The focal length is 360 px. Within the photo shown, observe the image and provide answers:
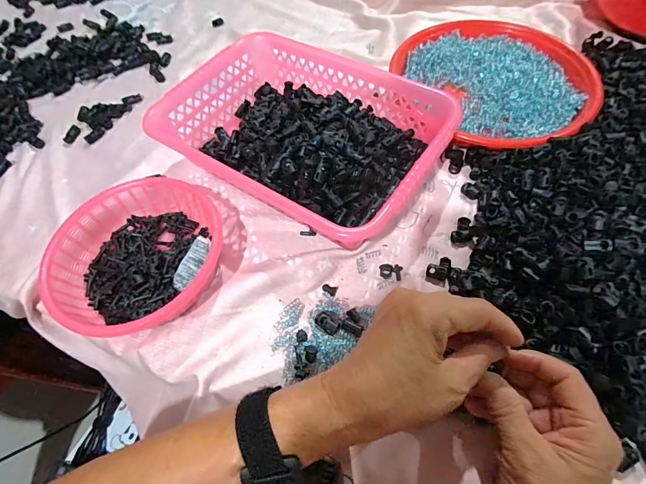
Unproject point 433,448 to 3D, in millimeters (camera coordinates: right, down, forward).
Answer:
(86, 162, 281)

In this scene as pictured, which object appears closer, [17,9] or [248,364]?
[248,364]

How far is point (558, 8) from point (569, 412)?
0.613 m

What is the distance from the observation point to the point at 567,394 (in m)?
0.241

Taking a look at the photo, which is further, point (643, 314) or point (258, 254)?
point (258, 254)

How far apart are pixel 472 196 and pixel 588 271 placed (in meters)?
0.138

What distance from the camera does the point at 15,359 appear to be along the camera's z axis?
1.818ft

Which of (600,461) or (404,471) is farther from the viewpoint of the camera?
(404,471)

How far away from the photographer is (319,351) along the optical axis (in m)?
0.317

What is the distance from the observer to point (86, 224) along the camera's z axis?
388 mm

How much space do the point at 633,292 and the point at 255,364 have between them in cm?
32.5

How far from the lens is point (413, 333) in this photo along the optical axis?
0.216 meters

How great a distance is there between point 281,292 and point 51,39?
0.661 meters

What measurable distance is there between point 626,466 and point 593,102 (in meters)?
0.386

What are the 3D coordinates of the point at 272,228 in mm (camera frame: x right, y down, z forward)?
(-57, -16, 404)

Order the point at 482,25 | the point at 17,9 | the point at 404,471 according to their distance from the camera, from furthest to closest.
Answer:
1. the point at 17,9
2. the point at 482,25
3. the point at 404,471

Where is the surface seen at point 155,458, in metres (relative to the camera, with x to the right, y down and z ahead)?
(-0.099, 0.128, 0.213)

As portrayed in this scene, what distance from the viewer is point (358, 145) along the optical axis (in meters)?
0.378

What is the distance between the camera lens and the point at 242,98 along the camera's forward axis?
0.498 metres

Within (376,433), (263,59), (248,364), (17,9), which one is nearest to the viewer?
(376,433)

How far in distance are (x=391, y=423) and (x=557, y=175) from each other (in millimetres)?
299

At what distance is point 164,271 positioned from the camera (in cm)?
37.2

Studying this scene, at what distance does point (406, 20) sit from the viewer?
0.581 meters
